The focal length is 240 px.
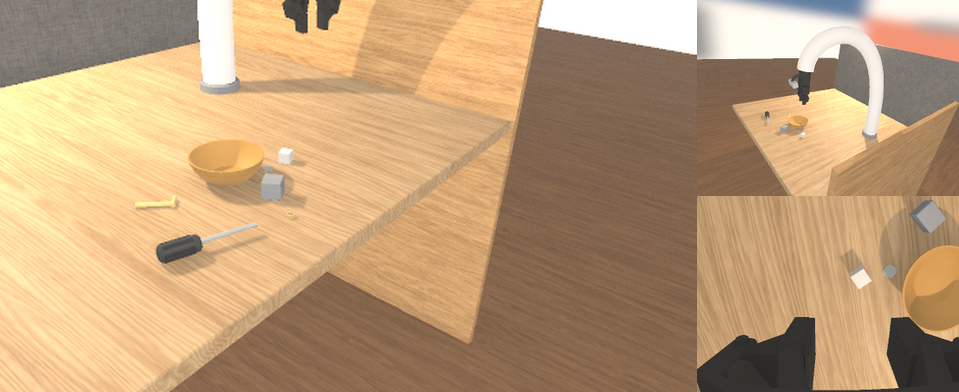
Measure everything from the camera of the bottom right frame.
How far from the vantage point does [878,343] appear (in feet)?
1.187

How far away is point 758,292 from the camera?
1.102 feet

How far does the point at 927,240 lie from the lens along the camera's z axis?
0.308 meters

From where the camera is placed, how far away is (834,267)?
1.059 feet

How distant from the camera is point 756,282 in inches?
13.03

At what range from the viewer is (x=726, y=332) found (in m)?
0.359

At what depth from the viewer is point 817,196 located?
0.292m

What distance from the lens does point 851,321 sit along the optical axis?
1.145 feet

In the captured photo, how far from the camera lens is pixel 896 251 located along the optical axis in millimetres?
314
